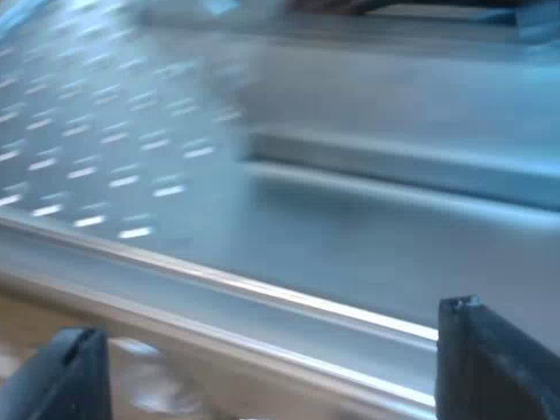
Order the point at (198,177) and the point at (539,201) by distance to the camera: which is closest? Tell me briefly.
the point at (539,201)
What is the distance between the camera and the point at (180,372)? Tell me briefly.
Roughly 7.7 inches from the viewpoint.
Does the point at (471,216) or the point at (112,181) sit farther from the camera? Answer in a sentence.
The point at (112,181) is the more distant one.
